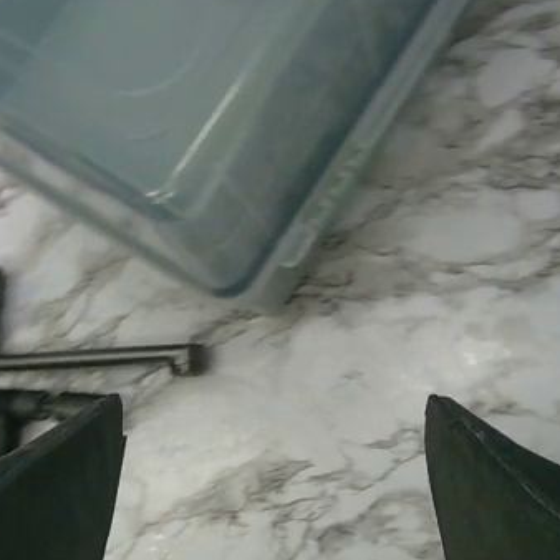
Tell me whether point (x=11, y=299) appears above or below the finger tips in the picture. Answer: above
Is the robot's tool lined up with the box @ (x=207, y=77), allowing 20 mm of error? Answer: no
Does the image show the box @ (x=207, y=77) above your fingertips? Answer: yes
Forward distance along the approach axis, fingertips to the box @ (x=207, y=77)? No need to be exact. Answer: approx. 0.18 m
